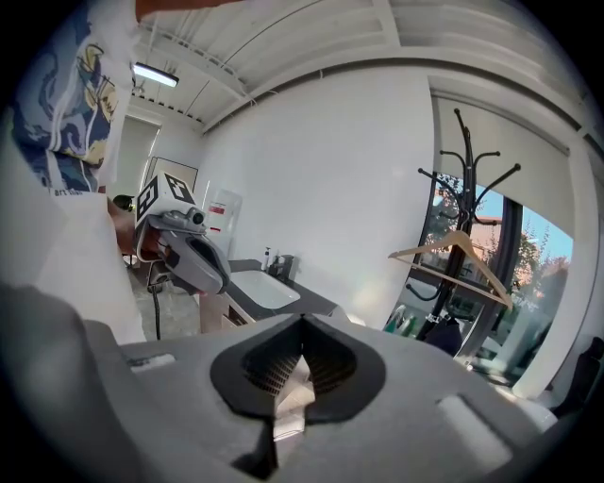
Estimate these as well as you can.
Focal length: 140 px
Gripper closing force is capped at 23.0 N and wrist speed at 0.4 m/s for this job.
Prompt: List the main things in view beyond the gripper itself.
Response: Coat rack, hanger, sink, faucet, window, second handheld device, person

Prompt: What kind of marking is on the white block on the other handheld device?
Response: It has black-and-white square patterns that look like fiducial markers.

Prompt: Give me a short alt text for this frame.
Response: Fisheye wrist view of a white room

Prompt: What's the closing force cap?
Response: 23.0 N

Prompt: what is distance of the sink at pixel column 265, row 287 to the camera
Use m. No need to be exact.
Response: Maybe 0.85 m.

